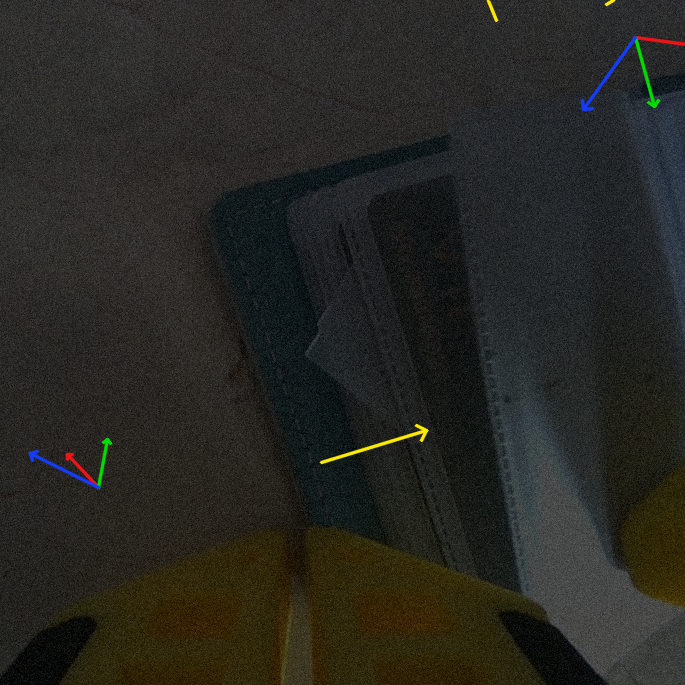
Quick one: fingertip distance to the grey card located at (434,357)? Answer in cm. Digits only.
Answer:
4.0
